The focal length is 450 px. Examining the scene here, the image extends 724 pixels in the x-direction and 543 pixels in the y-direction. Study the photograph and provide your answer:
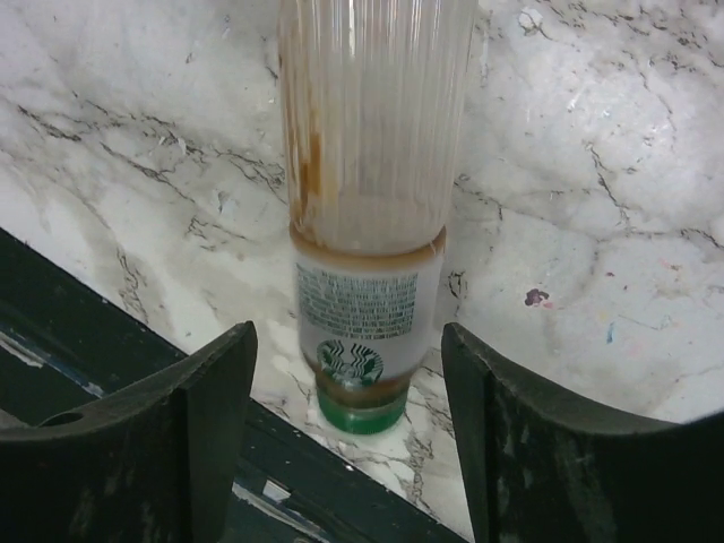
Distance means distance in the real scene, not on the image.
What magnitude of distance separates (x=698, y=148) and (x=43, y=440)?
0.648ft

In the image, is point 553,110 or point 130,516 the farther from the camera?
point 553,110

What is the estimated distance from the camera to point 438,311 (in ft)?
0.65

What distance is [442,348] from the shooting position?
0.15 meters

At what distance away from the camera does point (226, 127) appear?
0.597 ft

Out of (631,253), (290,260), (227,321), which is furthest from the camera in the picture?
(227,321)

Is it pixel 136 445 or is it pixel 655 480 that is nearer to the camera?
pixel 655 480

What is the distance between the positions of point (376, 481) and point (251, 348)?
0.494 feet

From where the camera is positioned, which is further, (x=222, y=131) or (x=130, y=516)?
(x=222, y=131)

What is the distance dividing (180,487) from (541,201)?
152mm

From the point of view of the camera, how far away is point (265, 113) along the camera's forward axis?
177mm

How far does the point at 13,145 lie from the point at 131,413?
196 millimetres

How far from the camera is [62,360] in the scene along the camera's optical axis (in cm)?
25.3

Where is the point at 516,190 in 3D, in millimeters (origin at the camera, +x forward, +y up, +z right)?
(172, 33, 59)

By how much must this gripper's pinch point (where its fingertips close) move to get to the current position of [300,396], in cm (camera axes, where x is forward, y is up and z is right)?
(8.6, -4.5, -2.9)

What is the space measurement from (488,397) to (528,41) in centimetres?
12.4

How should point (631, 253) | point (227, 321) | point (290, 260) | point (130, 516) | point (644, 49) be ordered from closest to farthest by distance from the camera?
point (130, 516) < point (644, 49) < point (631, 253) < point (290, 260) < point (227, 321)

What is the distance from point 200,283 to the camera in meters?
0.22

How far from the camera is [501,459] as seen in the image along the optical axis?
0.279 ft

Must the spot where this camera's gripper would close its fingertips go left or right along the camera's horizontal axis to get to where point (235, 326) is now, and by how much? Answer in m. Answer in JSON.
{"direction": "left", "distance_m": 0.036}

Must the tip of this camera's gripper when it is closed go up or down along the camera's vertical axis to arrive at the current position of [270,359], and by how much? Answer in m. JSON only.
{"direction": "down", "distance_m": 0.024}

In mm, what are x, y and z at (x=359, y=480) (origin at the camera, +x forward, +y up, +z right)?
(252, -117, -4)

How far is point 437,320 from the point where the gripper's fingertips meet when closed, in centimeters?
6.5

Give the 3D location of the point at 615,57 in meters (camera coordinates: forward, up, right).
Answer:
(0.148, 0.074, 0.085)

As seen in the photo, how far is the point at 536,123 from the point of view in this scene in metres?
0.16

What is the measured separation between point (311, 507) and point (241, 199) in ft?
0.63

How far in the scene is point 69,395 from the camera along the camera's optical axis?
0.26 meters
